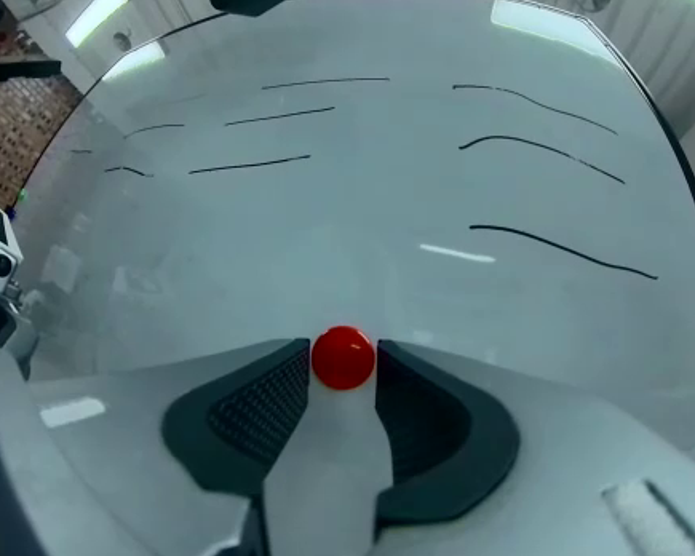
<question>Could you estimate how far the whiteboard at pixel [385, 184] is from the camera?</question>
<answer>13.7 centimetres</answer>
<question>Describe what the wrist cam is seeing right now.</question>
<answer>A gripper with dark fingers has a round red object between its tips, in front of a glossy pale surface with several black lines drawn on it.</answer>
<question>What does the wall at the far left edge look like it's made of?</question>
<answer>It looks like brick.</answer>
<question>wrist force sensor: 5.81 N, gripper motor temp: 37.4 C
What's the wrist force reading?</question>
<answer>5.81 N</answer>
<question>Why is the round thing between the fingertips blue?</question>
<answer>It's red, not blue.</answer>
